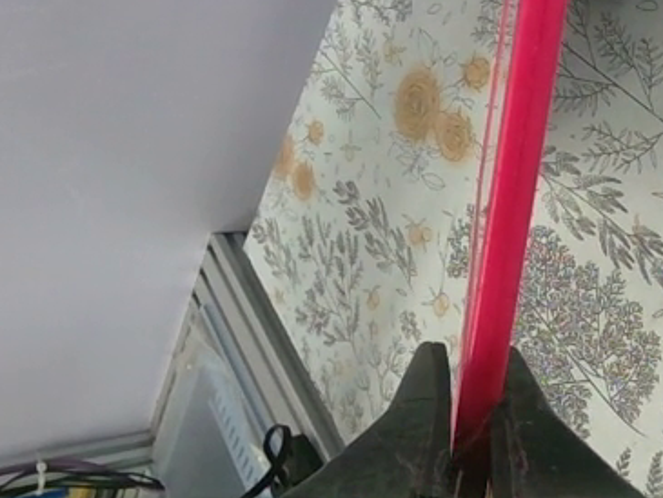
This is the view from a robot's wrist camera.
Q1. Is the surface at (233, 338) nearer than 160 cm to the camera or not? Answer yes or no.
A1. Yes

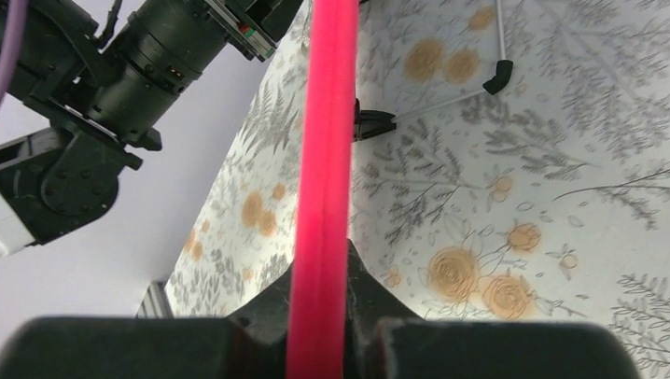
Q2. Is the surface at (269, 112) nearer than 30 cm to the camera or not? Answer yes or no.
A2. No

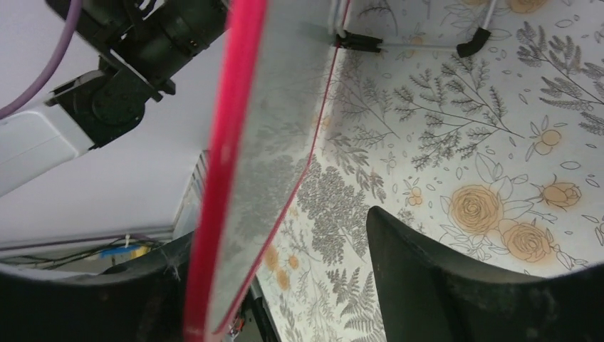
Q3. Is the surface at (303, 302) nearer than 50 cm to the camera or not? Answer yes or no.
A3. Yes

